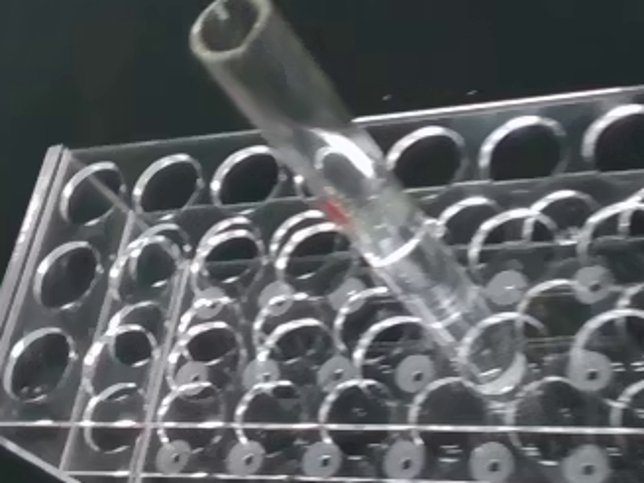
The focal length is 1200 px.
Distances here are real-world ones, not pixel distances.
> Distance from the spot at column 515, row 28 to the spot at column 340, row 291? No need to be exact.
117 millimeters
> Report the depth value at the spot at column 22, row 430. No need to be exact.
304 millimeters
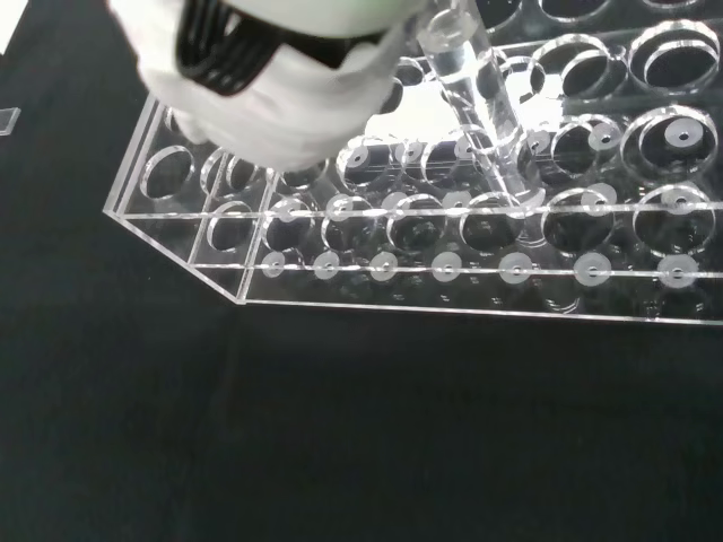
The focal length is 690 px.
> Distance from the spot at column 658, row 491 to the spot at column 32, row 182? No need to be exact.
323 millimeters
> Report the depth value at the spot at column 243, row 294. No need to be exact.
270 millimeters
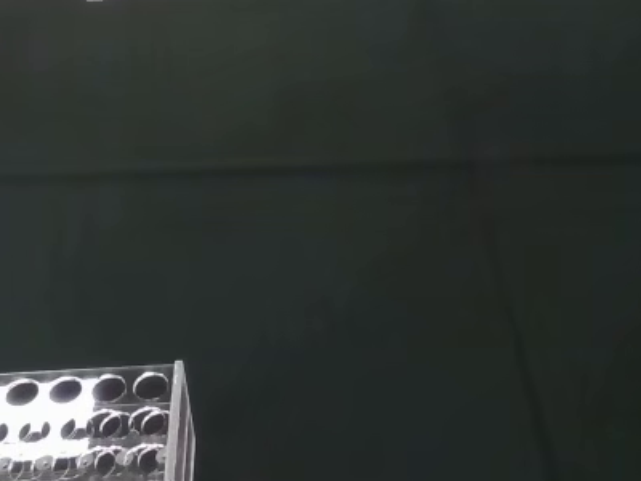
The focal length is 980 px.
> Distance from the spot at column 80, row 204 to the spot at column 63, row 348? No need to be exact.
151 millimeters
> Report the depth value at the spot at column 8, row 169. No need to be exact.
804 millimeters
